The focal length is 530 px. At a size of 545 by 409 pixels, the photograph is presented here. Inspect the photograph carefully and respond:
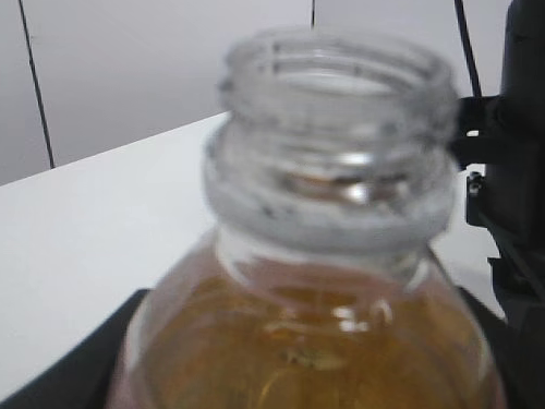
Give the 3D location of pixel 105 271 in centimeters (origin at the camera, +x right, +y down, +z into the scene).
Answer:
(-10.6, 4.2, 34.7)

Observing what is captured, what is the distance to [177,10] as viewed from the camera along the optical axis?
64.4cm

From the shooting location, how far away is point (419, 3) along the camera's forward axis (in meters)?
0.620

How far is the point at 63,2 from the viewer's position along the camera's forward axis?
563 millimetres

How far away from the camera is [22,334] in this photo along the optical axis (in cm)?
29.6

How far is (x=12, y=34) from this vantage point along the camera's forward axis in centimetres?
54.3

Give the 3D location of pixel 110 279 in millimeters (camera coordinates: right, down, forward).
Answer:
(-100, 46, 339)

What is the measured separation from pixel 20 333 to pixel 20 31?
372mm

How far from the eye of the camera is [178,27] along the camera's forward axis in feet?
2.147

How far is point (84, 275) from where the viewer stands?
13.45 inches

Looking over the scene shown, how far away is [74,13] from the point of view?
0.574m

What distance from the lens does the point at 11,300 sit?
0.319 m

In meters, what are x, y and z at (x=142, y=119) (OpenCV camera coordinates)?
(-0.164, -0.107, 0.674)
